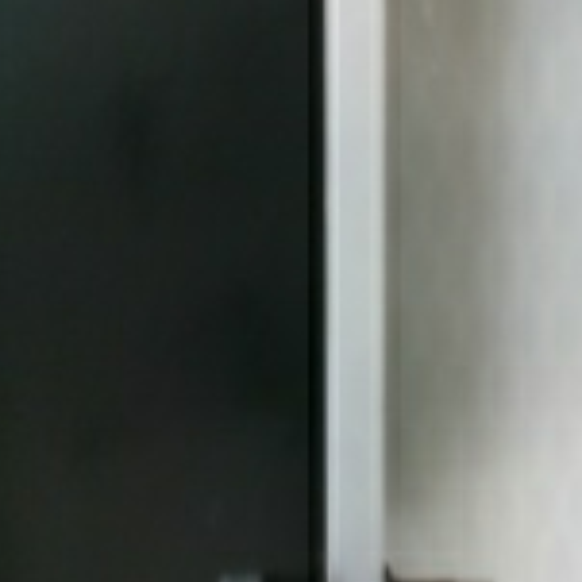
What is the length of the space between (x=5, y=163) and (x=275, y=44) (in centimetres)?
5.3

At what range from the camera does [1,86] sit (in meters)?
0.119

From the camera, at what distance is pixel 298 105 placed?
0.382ft

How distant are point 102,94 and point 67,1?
1.1 centimetres

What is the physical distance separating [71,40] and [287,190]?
1.72 inches

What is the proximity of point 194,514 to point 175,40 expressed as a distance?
53 mm

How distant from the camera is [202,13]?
11.6 centimetres

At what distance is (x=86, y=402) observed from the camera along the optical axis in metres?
0.123

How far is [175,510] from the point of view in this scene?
0.124 meters

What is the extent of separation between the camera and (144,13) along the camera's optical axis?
4.58 inches

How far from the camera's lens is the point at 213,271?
0.119m

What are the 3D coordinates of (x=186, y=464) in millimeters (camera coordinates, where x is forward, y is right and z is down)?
(123, -21, 20)

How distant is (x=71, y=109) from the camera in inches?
4.66

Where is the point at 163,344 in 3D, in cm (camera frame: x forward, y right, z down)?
(12.1, -2.5, 0.6)

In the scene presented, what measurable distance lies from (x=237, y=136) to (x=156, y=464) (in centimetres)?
4.0

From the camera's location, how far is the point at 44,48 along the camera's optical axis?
118 millimetres

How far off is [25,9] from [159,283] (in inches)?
1.50

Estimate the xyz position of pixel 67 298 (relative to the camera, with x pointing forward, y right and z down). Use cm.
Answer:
(12.1, -4.4, 0.1)
